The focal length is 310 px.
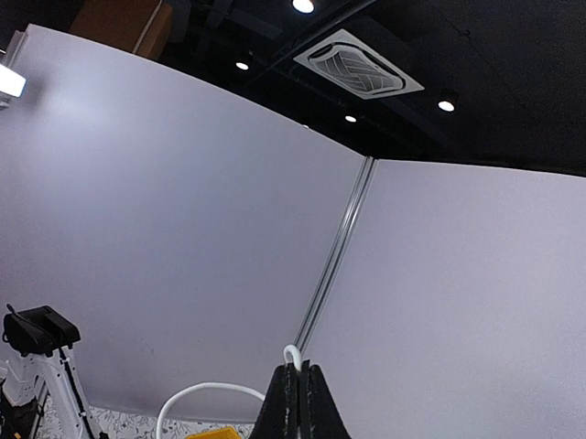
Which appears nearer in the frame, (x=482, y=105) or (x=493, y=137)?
(x=482, y=105)

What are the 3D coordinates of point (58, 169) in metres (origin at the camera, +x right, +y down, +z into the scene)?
(-0.560, -0.113, 0.588)

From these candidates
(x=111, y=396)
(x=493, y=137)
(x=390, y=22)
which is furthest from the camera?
(x=493, y=137)

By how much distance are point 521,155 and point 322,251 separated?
3.03 metres

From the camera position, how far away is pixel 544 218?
1.423ft

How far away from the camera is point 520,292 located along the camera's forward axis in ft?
1.44

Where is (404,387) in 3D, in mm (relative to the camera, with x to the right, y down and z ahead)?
(238, 369, 580)

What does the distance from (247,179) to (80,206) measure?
43.2 centimetres

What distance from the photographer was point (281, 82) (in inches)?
131.30

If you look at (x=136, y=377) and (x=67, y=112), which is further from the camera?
(x=136, y=377)

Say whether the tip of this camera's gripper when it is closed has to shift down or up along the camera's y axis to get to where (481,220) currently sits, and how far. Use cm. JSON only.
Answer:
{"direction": "up", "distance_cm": 4.5}

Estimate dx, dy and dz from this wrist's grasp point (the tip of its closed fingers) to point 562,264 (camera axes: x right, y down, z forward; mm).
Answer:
(445, 27, 289)

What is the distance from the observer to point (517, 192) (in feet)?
1.62

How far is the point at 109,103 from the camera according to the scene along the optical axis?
615 millimetres

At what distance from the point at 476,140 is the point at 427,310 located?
299.8 centimetres

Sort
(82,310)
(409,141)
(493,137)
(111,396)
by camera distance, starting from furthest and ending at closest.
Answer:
(409,141) → (493,137) → (111,396) → (82,310)

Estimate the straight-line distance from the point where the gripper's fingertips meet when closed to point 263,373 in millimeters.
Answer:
949

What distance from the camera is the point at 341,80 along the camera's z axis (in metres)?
2.92

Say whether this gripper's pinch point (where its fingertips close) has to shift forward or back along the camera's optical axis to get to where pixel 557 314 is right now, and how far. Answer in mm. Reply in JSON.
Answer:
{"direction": "forward", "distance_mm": 273}

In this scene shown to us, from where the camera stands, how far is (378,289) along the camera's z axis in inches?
29.62

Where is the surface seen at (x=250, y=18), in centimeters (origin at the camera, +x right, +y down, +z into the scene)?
(-41.0, -185.0, 248.4)

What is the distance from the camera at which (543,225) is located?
43.2cm

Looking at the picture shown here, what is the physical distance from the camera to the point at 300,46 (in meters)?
2.51

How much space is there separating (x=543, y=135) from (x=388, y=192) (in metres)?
2.58

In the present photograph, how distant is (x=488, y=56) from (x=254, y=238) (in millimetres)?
2226

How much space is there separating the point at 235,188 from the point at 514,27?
2077 mm
